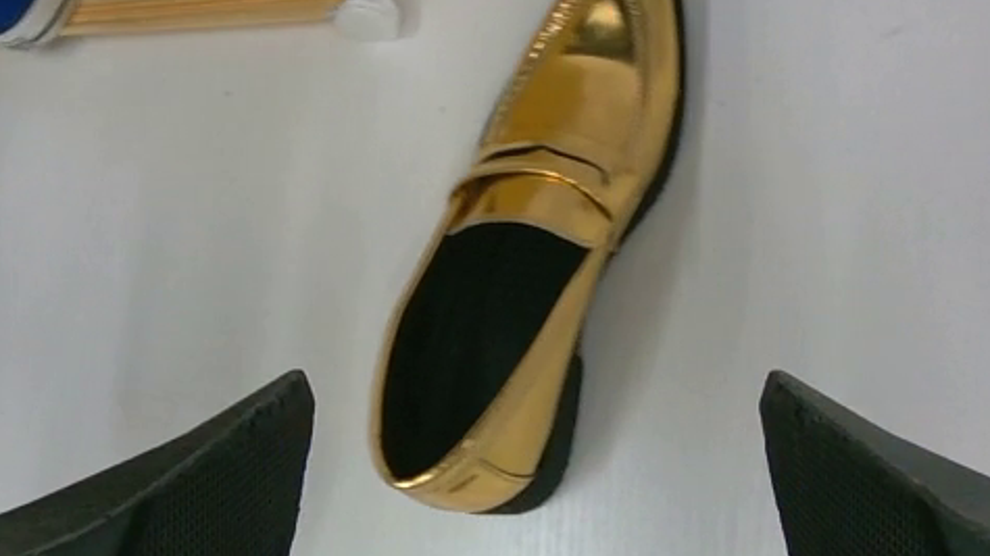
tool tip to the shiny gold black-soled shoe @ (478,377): 181 mm.
